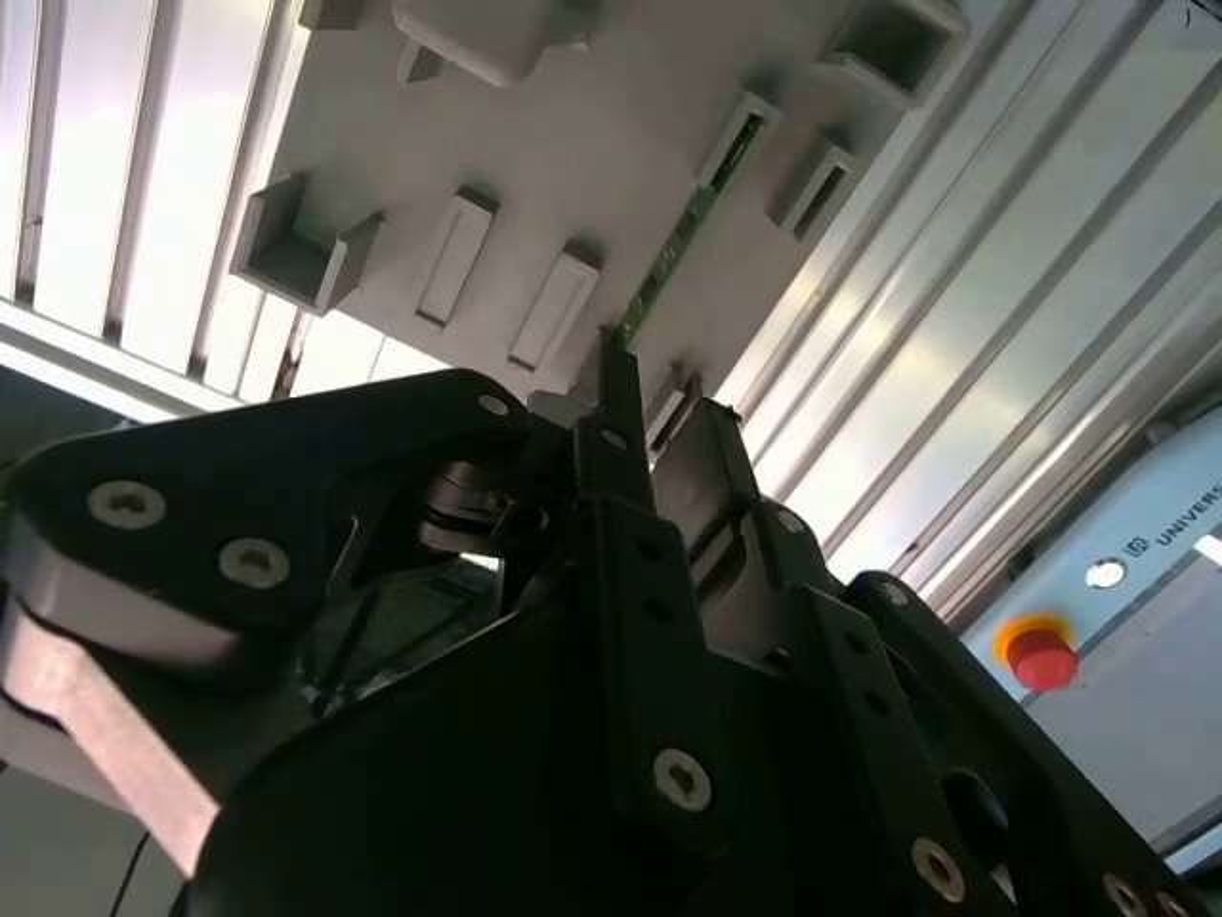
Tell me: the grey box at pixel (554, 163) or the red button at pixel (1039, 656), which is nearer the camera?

Closer: the grey box

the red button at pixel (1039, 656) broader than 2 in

nope

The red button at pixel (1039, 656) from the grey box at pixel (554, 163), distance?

About 30.9 cm apart.

